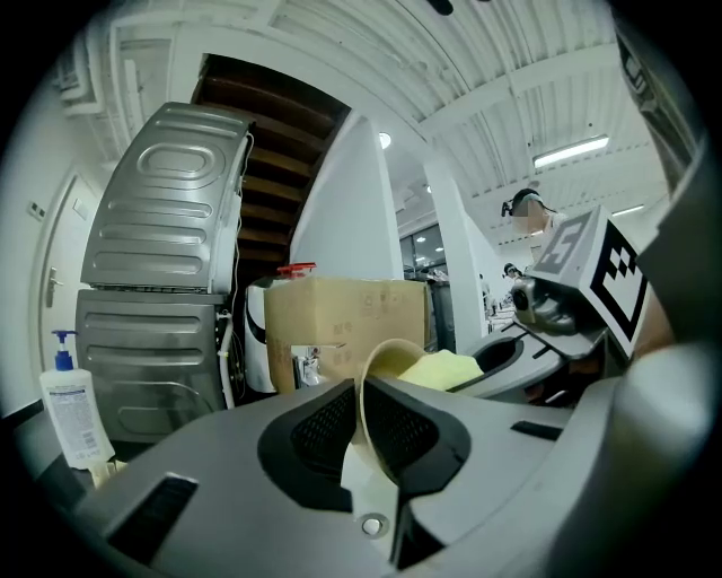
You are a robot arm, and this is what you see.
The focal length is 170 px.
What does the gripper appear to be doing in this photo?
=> Gripping a curved, pale beige object
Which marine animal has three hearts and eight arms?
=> The octopus has three hearts and eight arms.
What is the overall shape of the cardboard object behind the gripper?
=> Boxy, with flat sides
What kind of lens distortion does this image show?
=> Fisheye, with dark rounded corners
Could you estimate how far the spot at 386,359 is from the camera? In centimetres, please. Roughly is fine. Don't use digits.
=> fourteen centimetres
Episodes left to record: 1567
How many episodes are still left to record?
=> There are 1567 episodes left to record.
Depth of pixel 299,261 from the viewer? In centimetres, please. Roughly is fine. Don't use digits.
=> one hundred ninety-three centimetres
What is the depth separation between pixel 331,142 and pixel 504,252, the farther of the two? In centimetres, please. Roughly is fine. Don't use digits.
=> three hundred five centimetres
